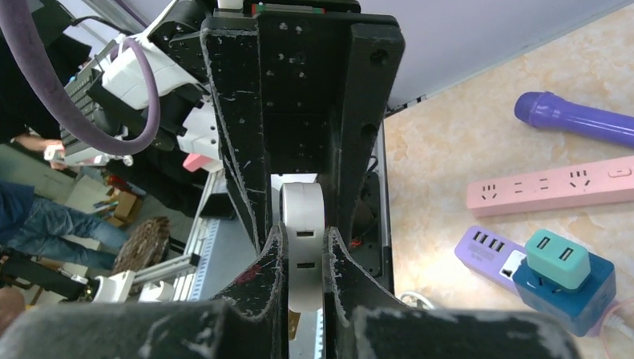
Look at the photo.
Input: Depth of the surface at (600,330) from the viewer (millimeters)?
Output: It's 334 millimeters away.
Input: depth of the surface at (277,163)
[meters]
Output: Maybe 0.194 meters.
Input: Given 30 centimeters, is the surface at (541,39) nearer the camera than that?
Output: Nope.
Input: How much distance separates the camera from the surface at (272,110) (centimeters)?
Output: Close to 16.7 centimeters.
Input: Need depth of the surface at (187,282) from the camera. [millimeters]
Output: Close to 839 millimeters.
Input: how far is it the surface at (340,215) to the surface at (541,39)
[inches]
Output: ~24.4 inches
